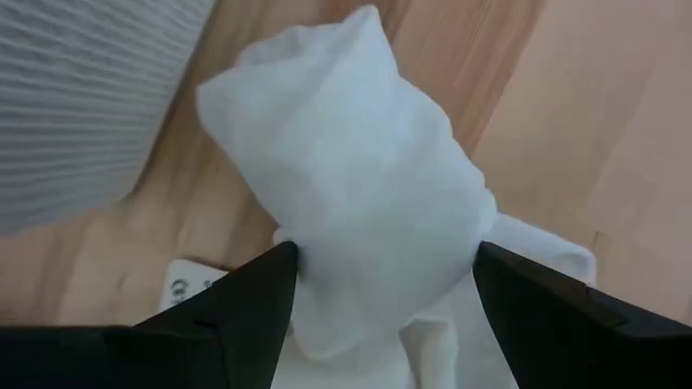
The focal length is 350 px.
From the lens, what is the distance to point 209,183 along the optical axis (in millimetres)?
129

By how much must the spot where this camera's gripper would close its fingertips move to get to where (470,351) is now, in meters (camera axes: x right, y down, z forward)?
(0.035, 0.038, 0.020)

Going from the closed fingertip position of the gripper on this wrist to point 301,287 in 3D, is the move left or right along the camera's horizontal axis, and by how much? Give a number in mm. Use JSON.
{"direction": "left", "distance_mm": 25}

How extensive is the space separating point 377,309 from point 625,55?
0.122 meters

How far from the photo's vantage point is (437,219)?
98mm

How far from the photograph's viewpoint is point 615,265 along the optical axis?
5.06 inches

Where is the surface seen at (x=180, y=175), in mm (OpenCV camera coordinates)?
(-63, -8, 129)

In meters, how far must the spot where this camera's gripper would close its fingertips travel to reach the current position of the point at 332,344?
0.031

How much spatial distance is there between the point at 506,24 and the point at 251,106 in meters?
0.093

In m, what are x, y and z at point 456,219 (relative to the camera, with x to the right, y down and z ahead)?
(0.030, 0.006, 0.099)

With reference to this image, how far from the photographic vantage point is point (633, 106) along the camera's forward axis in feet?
0.401

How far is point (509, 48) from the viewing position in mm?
122

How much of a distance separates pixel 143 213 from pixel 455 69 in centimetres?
12.7

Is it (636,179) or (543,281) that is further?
(636,179)

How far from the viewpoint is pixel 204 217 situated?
0.132 metres

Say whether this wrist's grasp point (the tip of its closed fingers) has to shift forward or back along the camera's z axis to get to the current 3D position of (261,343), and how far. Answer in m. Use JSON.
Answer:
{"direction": "back", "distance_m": 0.032}

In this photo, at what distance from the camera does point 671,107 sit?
122 millimetres

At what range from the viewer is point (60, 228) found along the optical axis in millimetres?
135

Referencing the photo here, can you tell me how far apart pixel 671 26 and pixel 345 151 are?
12.3 centimetres

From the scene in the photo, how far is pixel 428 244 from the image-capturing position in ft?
0.324

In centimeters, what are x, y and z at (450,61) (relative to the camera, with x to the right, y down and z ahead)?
(3.6, -4.8, 12.3)

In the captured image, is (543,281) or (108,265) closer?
(543,281)

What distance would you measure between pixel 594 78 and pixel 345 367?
13.5 centimetres

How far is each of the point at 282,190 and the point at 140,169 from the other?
6.6 cm
